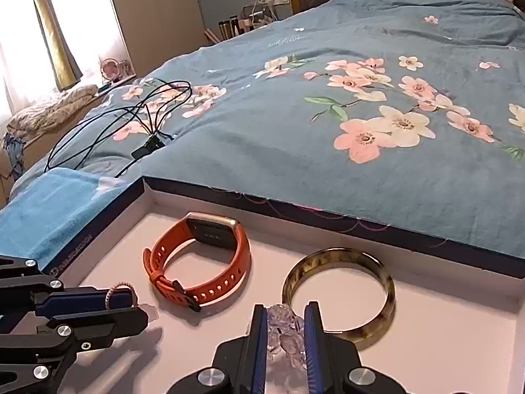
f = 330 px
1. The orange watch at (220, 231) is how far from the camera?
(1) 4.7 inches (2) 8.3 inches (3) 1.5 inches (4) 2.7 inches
(2)
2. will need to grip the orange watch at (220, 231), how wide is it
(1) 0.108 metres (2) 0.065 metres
(2)
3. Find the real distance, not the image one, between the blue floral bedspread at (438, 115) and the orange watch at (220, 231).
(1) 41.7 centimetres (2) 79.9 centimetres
(1)
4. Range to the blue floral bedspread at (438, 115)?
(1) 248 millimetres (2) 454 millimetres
(2)
